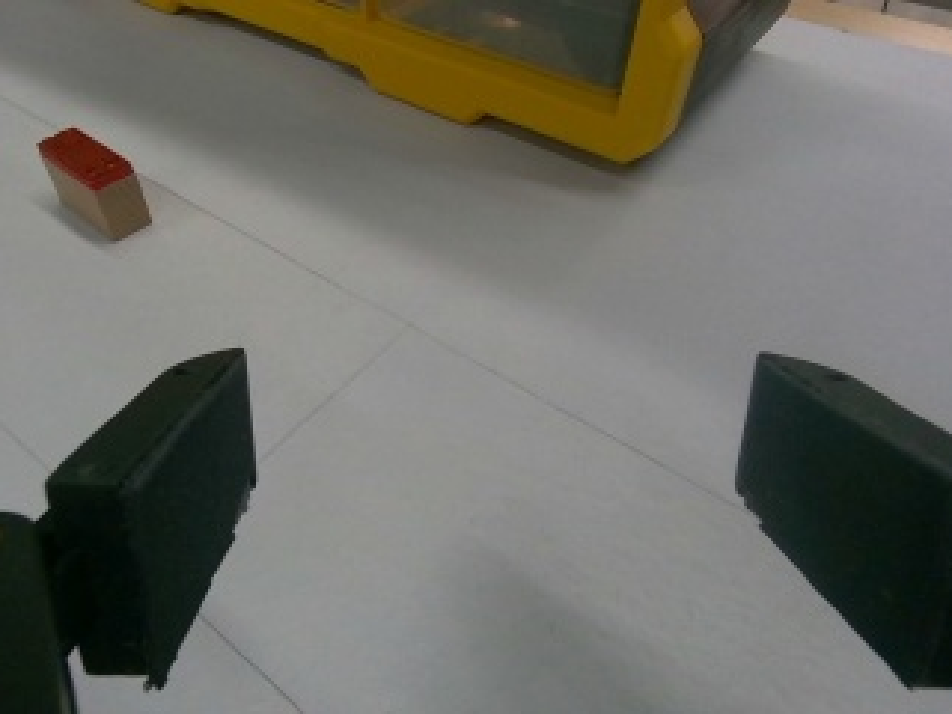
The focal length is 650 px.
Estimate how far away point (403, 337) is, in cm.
18.9
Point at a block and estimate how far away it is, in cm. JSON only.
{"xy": [87, 171], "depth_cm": 20.6}
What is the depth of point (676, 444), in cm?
16.6
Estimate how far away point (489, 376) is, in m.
0.180
